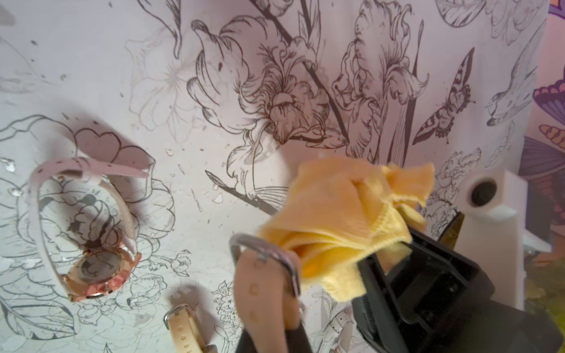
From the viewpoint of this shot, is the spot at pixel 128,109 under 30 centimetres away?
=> yes
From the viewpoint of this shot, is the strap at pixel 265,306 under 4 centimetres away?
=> no
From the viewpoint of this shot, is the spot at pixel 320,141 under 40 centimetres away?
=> yes
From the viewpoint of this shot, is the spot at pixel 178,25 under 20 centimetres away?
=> yes
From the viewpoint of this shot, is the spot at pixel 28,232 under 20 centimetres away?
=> yes
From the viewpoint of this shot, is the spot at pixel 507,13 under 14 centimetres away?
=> no
